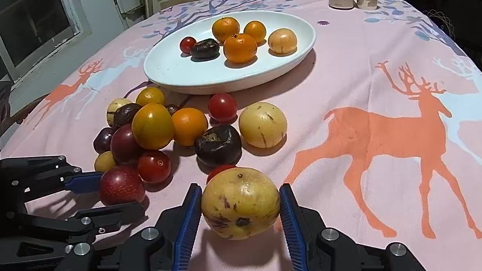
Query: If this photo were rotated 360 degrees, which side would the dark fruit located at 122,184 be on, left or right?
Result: Left.
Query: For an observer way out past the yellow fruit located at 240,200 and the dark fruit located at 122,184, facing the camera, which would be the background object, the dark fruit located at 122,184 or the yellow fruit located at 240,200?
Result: The yellow fruit.
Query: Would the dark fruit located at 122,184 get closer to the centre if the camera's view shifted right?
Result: No.
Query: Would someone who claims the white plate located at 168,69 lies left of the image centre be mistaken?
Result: No.
